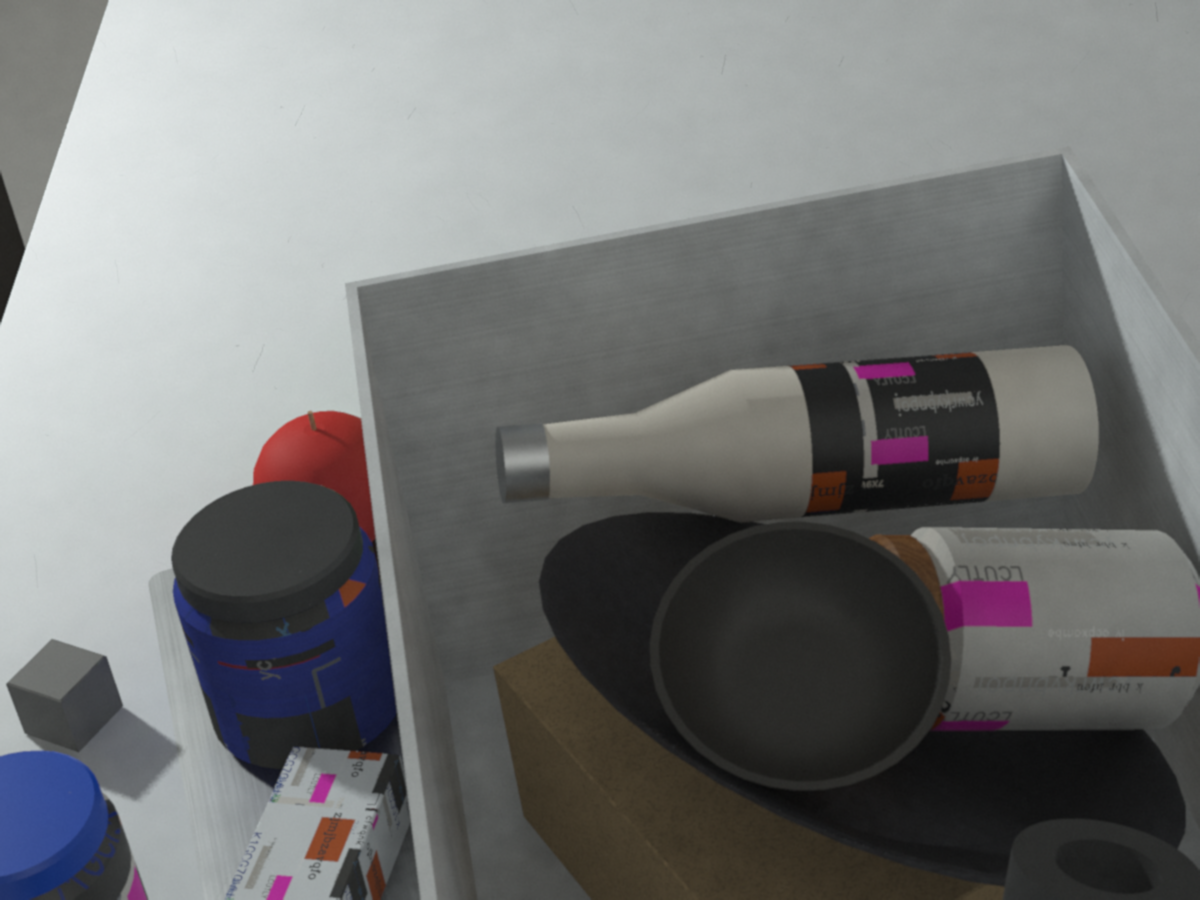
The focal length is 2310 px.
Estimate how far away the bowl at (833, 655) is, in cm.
77.8
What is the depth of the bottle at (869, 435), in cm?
89.6
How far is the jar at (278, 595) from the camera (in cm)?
101.8
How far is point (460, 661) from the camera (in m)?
1.049
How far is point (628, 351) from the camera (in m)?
0.964
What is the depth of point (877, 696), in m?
0.791
